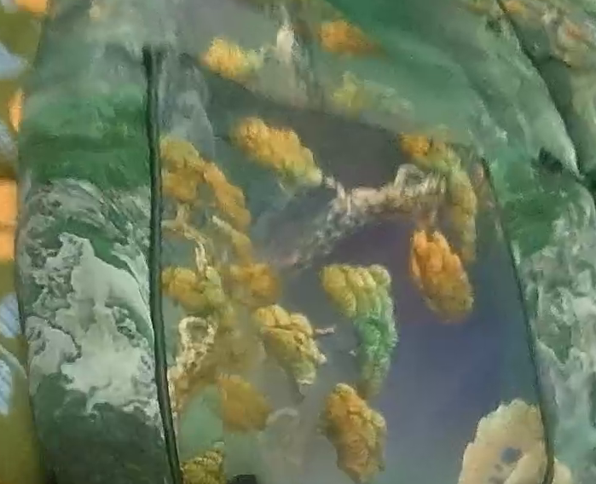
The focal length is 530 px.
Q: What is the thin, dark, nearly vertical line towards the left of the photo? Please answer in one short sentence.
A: It appears to be a seam or piped edge on the patterned item.
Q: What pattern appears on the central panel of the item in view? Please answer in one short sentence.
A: The panel bears clustered, mostly orange and yellow shapes resembling foliage or blossoms.
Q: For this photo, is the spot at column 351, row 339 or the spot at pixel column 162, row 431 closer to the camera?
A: the spot at pixel column 162, row 431
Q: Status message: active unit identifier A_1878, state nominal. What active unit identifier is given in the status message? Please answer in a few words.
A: A_1878
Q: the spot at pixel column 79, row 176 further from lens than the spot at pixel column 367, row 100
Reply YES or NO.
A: NO
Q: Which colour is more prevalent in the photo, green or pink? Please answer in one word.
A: Green
